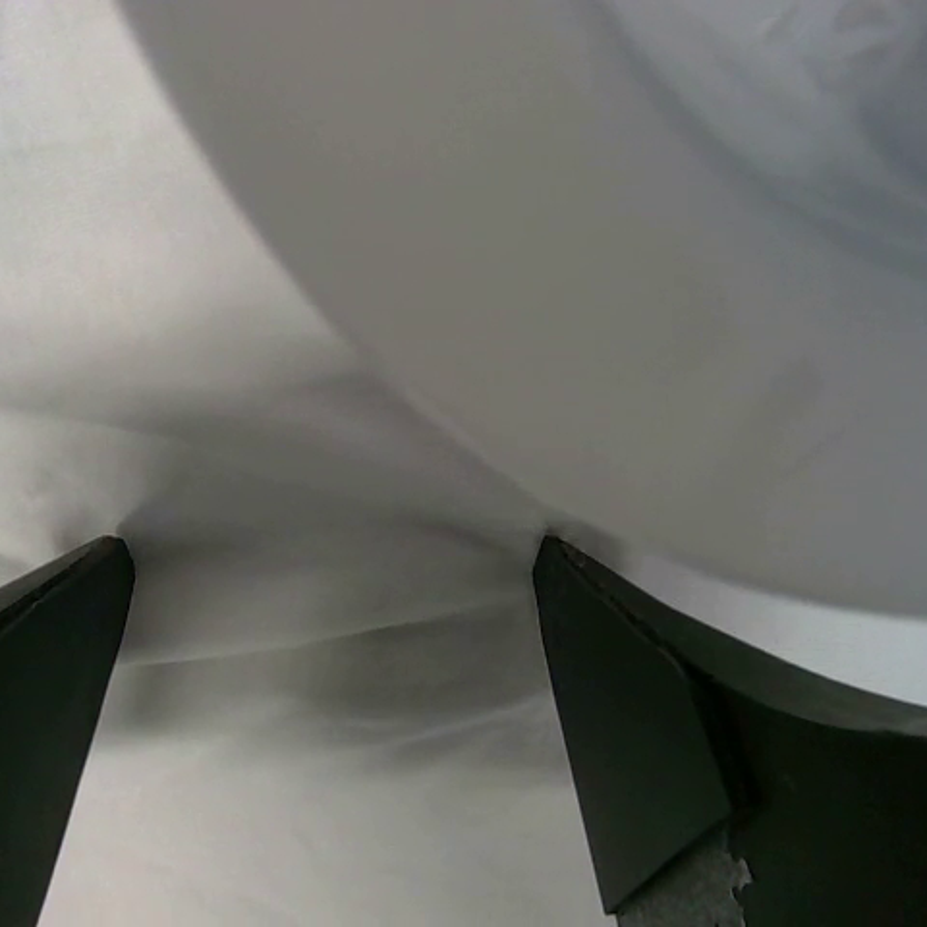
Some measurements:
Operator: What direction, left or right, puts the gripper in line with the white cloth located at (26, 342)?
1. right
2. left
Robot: 2
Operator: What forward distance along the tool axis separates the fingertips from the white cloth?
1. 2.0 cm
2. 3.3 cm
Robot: 1
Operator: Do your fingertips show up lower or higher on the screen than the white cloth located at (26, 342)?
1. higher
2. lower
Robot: 2
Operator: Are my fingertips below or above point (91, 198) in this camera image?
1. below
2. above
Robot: 1
